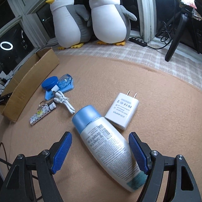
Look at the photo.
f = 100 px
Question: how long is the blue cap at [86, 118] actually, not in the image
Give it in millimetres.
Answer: 38 millimetres.

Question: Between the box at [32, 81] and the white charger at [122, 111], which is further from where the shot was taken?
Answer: The box.

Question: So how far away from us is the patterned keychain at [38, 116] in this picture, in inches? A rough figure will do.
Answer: 7 inches.

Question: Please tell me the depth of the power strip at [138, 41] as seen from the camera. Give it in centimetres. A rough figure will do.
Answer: 24 centimetres.

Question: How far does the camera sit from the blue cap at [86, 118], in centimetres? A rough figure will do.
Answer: 13 centimetres.

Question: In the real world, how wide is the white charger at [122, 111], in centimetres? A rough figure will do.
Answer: 3 centimetres.

